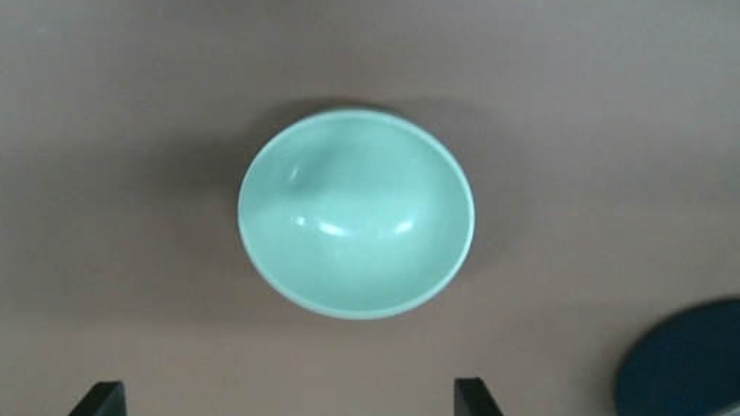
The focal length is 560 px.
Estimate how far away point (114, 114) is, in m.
0.360
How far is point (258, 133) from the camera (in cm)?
35.6
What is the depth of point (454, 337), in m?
0.415
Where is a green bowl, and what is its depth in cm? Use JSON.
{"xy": [357, 213], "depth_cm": 37.0}
